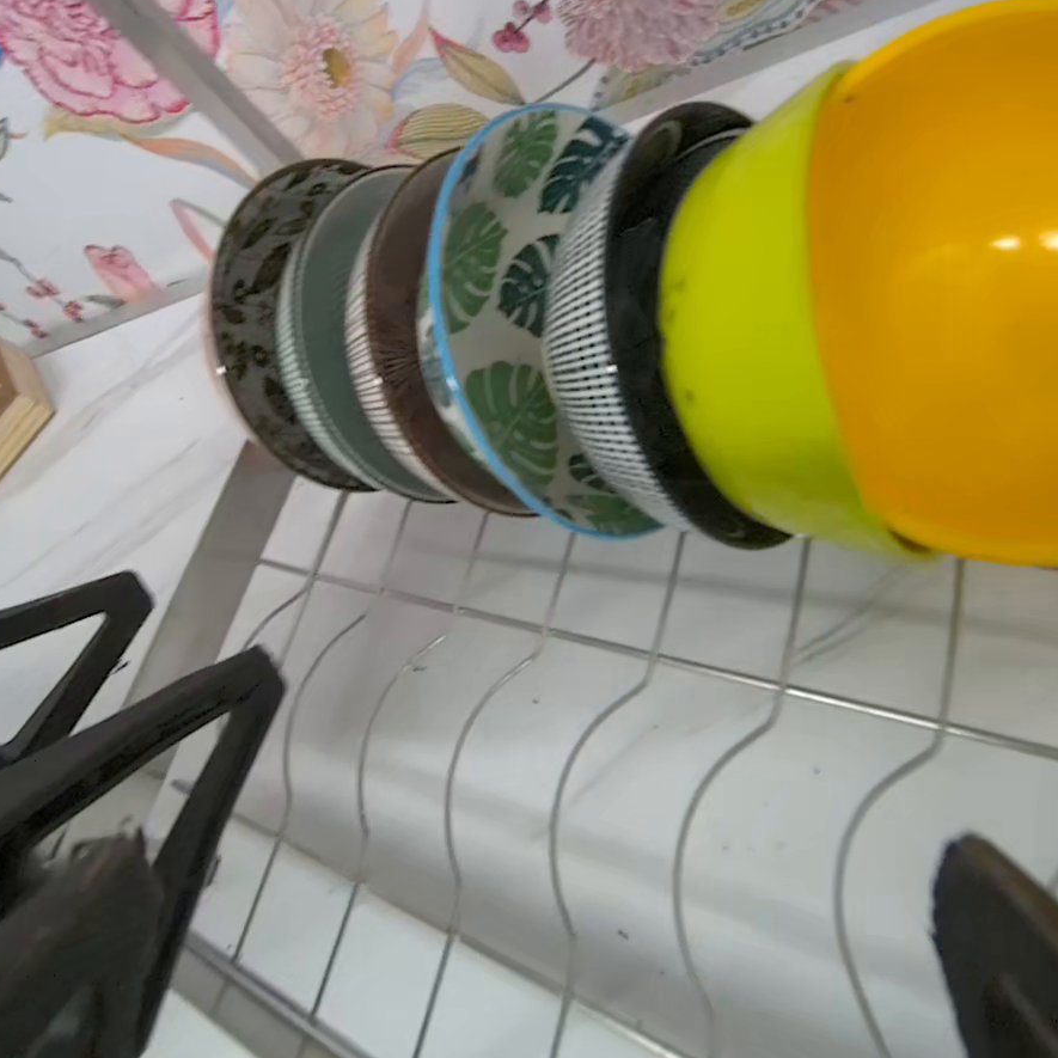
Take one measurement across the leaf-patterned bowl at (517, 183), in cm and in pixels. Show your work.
Actual size: about 10.1 cm
Edges: (511, 112), (545, 516)
Size in pixels = sqrt((545 - 511)^2 + (516 - 112)^2) = 405 px
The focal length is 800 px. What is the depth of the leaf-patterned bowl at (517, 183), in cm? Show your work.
Depth = focal length * actual size / size in pixels = 800 * 10.1 / 405 = 20.0 cm
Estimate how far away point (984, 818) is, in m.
0.210
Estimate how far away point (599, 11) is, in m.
0.432
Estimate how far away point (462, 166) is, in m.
0.206
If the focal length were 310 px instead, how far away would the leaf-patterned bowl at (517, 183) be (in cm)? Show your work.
Depth = focal length * actual size / size in pixels = 310 * 10.1 / 405 = 7.7 cm
